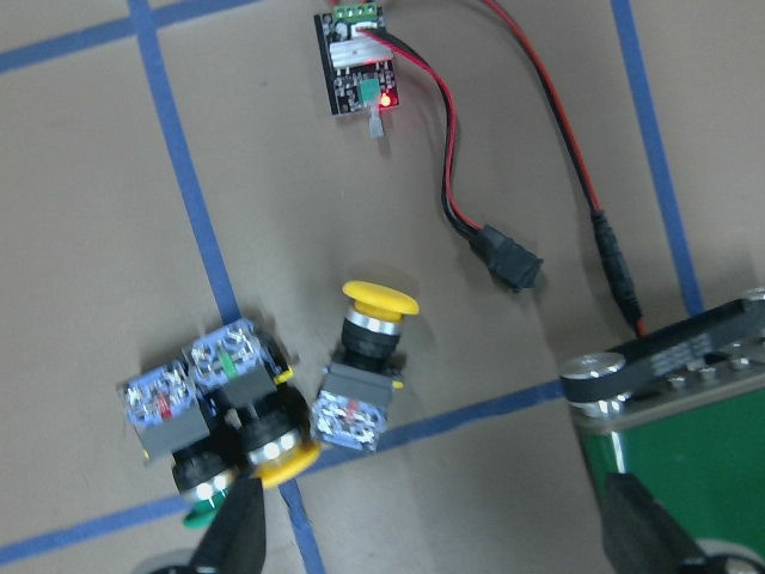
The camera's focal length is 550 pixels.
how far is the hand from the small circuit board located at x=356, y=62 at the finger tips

20.6 cm.

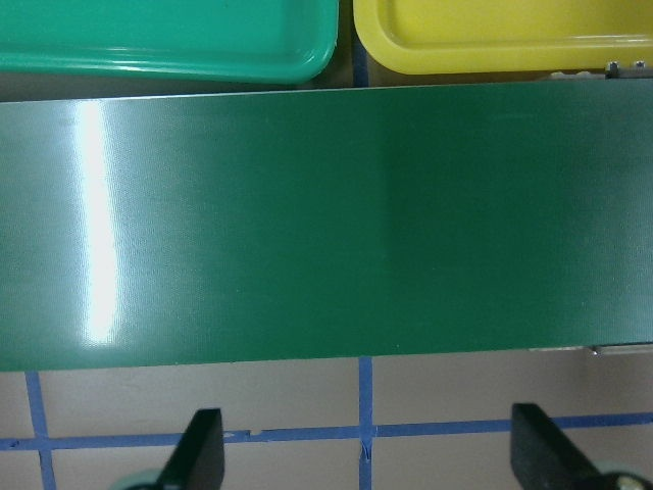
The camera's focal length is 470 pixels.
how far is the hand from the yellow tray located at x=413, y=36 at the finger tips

24.7 cm.

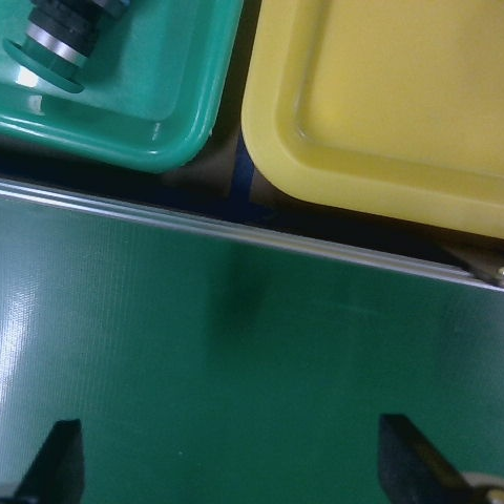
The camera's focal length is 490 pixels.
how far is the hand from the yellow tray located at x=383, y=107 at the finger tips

15.7 cm.

